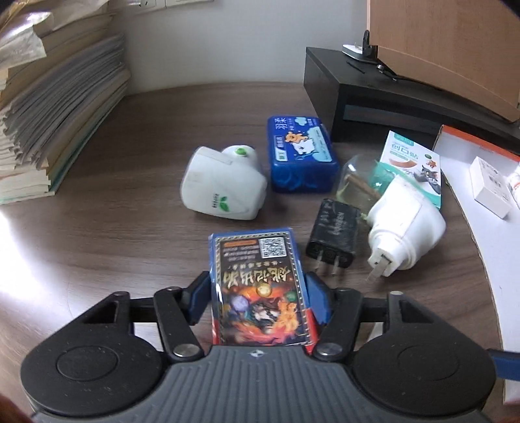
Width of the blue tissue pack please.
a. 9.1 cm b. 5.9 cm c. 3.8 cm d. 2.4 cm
b
